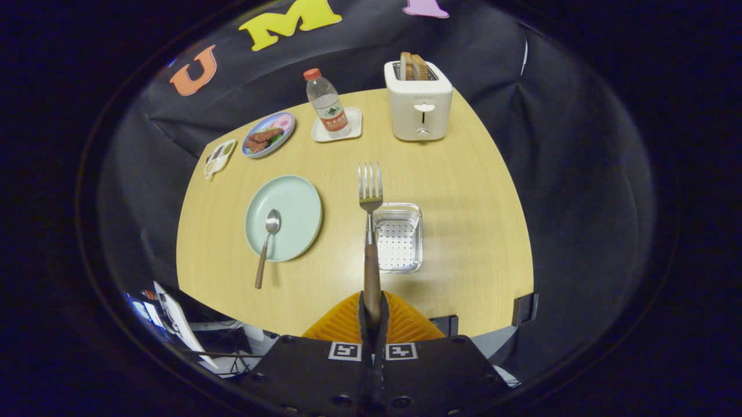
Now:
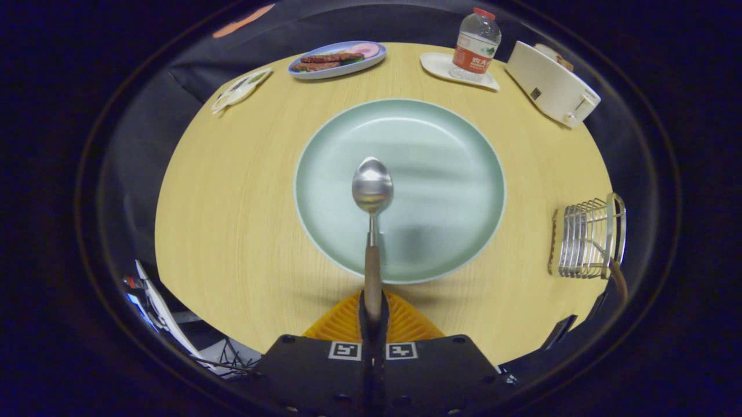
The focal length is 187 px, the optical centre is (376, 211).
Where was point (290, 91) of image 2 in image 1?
[246, 165]
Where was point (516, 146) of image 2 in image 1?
[353, 182]
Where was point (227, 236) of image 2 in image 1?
[223, 250]
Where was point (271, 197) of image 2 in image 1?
[239, 230]
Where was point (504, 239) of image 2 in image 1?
[331, 243]
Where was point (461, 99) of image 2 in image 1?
[326, 157]
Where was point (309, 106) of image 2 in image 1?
[253, 179]
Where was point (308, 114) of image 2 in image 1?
[252, 185]
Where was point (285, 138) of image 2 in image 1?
[243, 199]
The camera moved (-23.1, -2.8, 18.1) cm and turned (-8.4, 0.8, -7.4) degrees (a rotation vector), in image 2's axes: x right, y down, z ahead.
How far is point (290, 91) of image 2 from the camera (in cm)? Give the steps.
In image 1: (246, 165)
Lens distortion: too large to triangulate
Depth by eye ~ 24.3 cm
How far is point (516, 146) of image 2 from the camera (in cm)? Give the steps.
In image 1: (353, 182)
Lens distortion: too large to triangulate
Depth by eye ~ 18.6 cm
